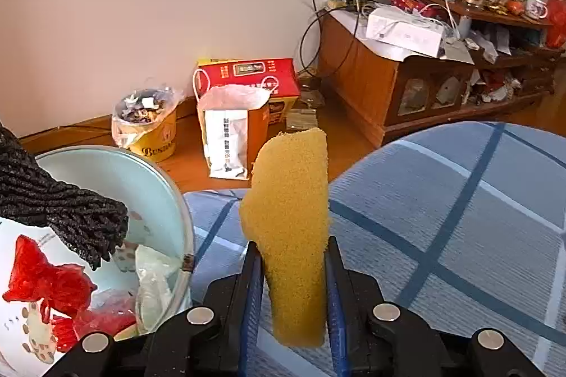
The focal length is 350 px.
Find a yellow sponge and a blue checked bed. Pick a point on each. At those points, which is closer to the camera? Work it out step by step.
Yellow sponge: pixel (292, 222), depth ≈ 11.5 cm
Blue checked bed: pixel (489, 222), depth ≈ 23.5 cm
Comparison: 11.5 < 23.5
Closer: yellow sponge
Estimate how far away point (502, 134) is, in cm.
32.1
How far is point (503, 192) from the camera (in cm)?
25.9
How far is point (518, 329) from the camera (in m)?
0.17
